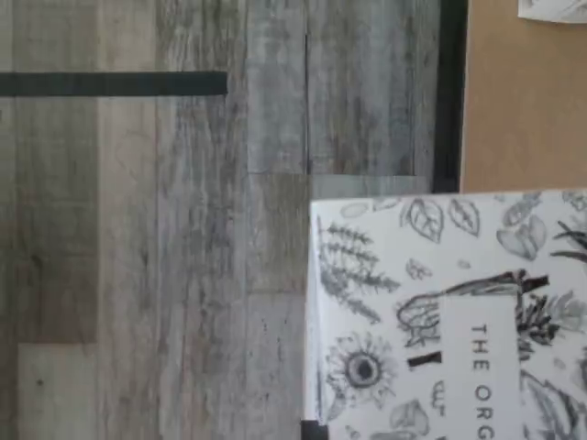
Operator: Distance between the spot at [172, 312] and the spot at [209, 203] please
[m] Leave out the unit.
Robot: 0.093
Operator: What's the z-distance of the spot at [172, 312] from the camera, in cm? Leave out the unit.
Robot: 44.7
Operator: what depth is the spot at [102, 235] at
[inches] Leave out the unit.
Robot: 17.4
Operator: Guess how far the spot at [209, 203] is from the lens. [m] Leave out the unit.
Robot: 0.443
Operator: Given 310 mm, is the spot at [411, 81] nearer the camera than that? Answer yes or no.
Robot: No.
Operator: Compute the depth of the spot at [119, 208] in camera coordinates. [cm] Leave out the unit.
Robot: 44.3
